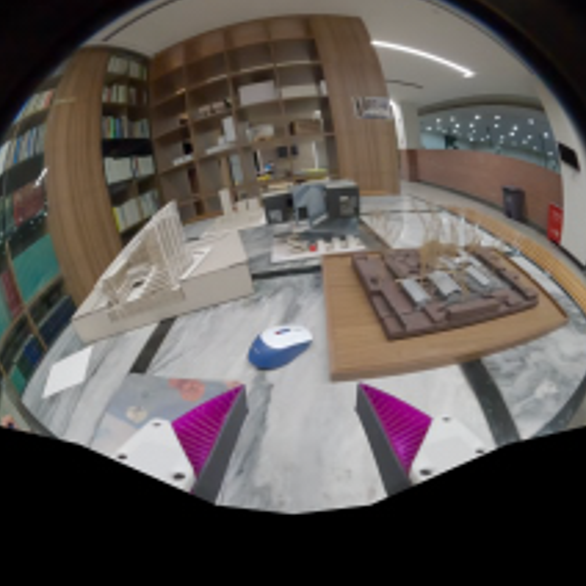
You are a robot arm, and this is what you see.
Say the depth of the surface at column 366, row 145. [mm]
2258 mm.

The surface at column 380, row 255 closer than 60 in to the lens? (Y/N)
Y.

